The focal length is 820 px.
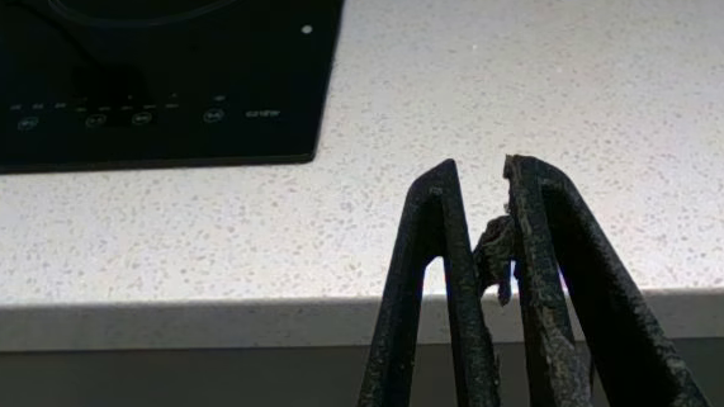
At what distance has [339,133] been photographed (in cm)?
51.4

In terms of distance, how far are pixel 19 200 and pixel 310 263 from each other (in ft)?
0.624

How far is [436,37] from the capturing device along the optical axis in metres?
0.583

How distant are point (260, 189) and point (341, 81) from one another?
0.363 feet

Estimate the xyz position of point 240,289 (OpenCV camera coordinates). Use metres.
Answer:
(-0.062, 0.045, 0.429)

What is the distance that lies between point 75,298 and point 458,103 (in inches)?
9.96

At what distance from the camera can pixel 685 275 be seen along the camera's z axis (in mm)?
397

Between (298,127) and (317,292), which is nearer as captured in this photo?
(317,292)

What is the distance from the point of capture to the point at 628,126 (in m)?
0.485

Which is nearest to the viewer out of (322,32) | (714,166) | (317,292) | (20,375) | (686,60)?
(317,292)

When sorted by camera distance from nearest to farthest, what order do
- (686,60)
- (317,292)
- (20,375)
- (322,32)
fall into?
(317,292) → (20,375) → (686,60) → (322,32)

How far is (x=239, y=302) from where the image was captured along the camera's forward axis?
0.426m

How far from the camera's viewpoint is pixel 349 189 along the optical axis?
47.5cm

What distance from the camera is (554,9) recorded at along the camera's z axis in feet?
1.944

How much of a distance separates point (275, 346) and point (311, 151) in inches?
4.81

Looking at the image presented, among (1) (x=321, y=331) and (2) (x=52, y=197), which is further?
(2) (x=52, y=197)

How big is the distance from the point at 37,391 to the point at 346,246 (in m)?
0.213

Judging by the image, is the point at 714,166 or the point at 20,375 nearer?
the point at 714,166

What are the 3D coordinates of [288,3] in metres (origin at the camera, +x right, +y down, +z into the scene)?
(-0.056, -0.153, 0.632)

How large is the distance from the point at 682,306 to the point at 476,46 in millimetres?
249

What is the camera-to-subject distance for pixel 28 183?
51.4cm

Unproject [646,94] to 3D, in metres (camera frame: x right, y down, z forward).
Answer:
(0.180, -0.069, 0.506)

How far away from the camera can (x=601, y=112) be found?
0.498 m
